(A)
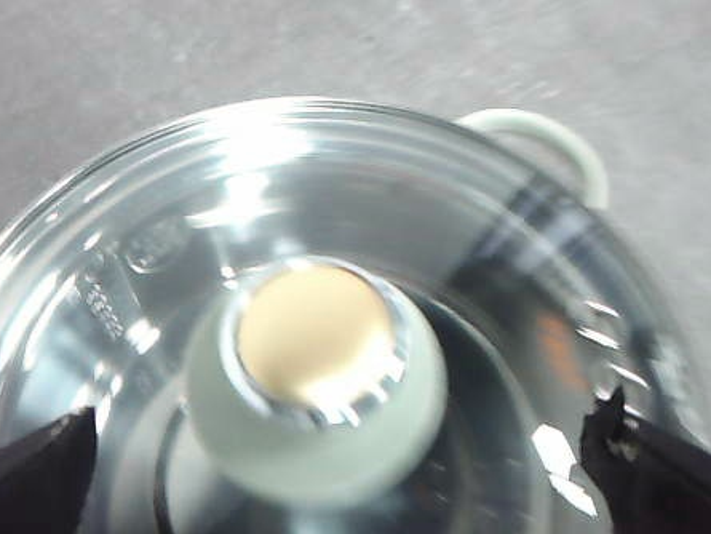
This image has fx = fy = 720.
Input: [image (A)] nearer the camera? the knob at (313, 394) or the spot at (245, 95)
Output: the knob at (313, 394)
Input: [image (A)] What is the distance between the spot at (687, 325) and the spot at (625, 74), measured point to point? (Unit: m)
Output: roughly 0.180 metres
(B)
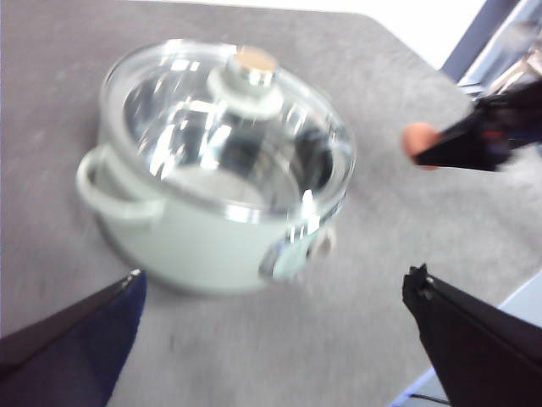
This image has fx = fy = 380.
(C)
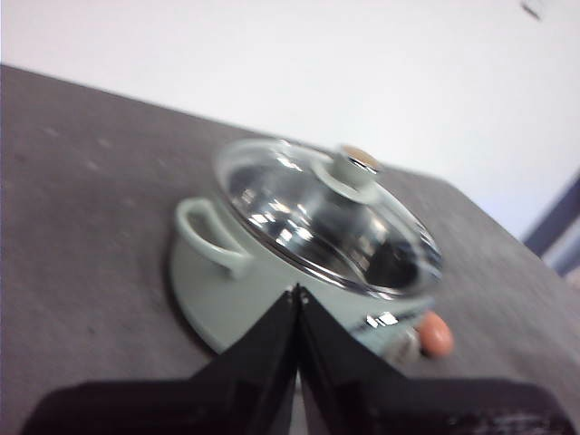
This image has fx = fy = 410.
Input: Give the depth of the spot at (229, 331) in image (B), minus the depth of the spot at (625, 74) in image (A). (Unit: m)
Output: -0.116 metres
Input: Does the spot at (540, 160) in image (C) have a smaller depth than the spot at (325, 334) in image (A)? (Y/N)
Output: N
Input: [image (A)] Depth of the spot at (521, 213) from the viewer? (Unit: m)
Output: roughly 0.275 metres
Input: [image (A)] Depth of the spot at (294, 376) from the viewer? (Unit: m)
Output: roughly 0.179 metres
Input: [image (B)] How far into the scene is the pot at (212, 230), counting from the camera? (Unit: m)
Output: roughly 0.297 metres
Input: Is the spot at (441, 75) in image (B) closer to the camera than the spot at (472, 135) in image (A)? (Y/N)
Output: N
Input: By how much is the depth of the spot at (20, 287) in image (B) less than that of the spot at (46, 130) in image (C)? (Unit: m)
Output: 0.208 metres
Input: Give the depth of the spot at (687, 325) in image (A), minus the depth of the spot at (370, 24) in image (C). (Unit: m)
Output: -0.431 metres
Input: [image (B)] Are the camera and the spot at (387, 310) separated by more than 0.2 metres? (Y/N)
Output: Y
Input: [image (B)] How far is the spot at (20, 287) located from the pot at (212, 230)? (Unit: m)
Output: roughly 0.186 metres
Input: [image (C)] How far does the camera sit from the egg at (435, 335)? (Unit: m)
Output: roughly 0.489 metres
